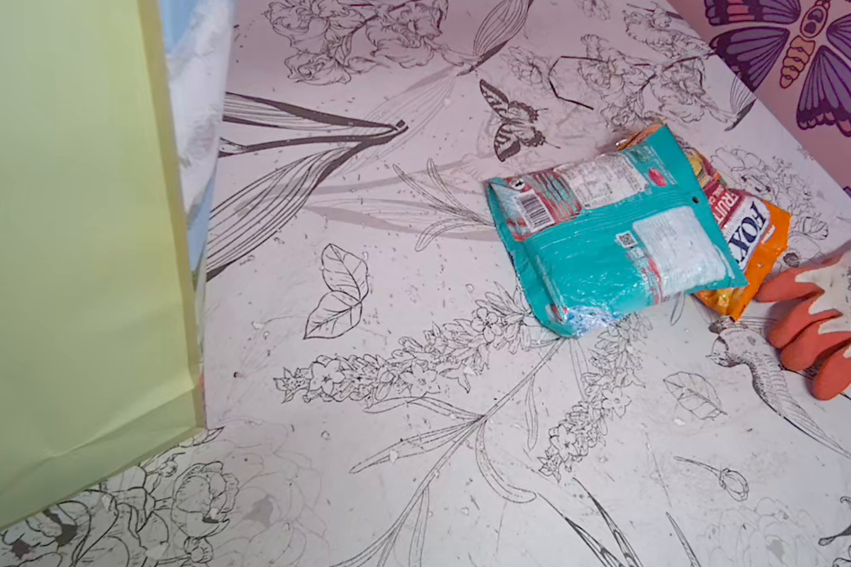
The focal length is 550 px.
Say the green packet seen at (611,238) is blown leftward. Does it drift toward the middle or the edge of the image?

The middle

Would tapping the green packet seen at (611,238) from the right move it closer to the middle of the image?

Yes

